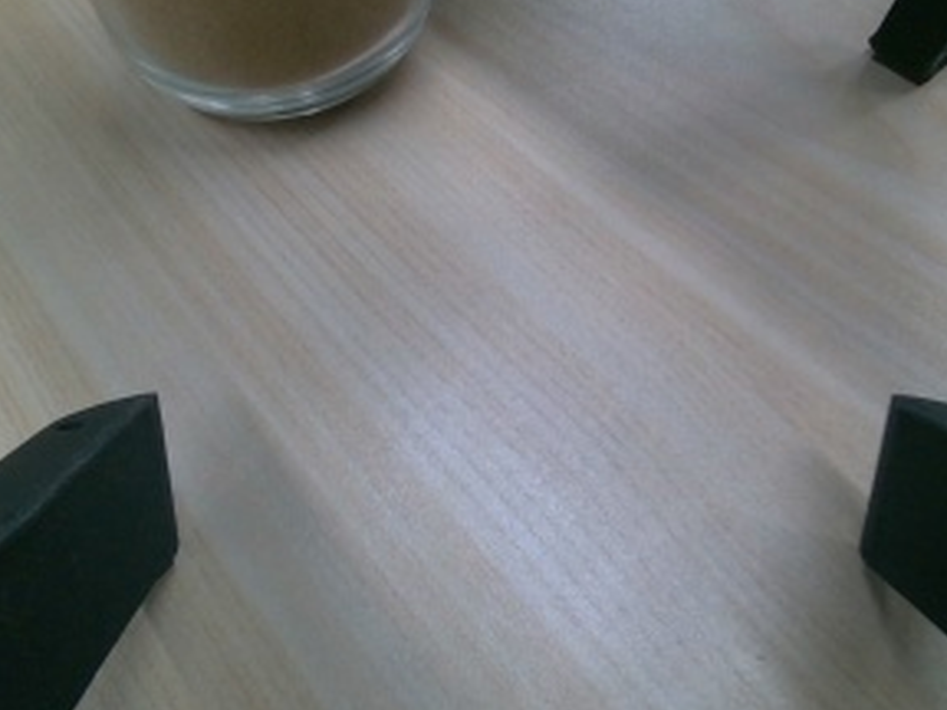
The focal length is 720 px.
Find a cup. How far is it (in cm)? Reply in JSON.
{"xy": [261, 50], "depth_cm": 10.9}
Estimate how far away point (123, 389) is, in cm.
10.4
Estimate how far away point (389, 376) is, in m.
0.10
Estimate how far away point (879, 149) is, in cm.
12.4
